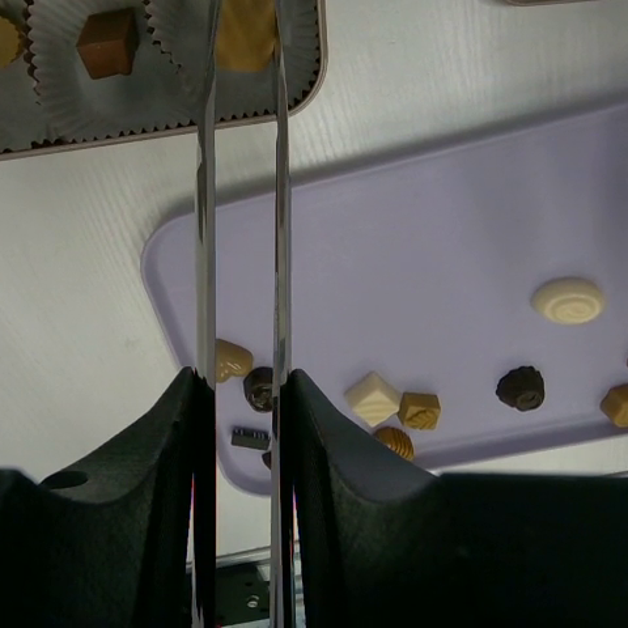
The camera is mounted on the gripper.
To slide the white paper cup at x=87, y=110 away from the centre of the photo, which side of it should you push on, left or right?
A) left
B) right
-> B
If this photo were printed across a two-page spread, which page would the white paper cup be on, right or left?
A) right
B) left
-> B
